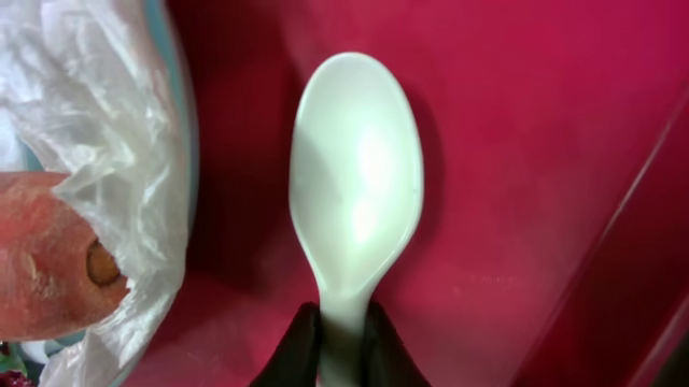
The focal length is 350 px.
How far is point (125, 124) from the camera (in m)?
0.062
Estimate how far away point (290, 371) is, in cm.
5.9
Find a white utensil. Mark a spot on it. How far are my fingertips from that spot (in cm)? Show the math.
Where the fingertips would meet: pixel (340, 321), depth ~ 9.5 cm
White utensil: pixel (357, 162), depth ~ 8.7 cm
Forward = object depth - fingertip depth = 8.7 - 9.5 = -0.8 cm
Right of the fingertips ~ 0.4 cm
Down from the fingertips ~ -4.2 cm
Distance = sqrt(forward**2 + right**2 + down**2) = sqrt((-0.8)**2 + 0.4**2 + (-4.2)**2) = 4.3 cm
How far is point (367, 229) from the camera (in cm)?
8.8
